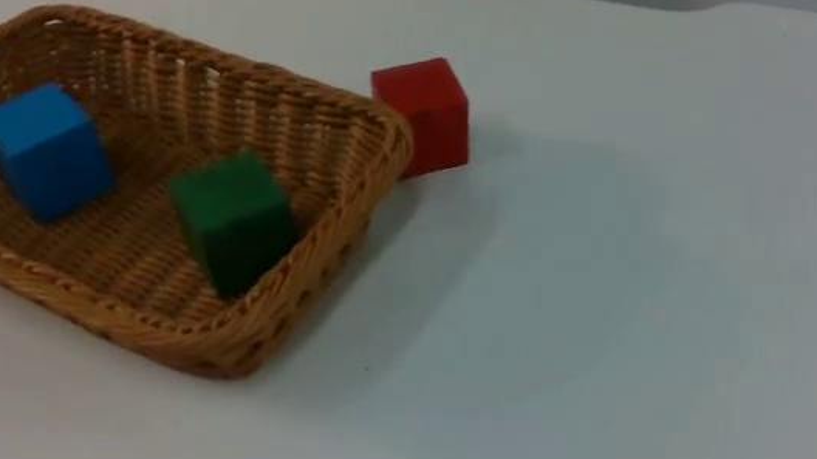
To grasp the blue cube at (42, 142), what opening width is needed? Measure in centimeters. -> 5.7
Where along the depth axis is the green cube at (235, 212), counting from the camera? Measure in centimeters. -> 47.8
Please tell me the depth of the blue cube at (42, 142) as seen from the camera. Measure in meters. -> 0.521
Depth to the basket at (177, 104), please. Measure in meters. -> 0.591
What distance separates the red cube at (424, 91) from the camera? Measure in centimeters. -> 56.5
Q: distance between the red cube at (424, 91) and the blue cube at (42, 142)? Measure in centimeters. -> 21.5
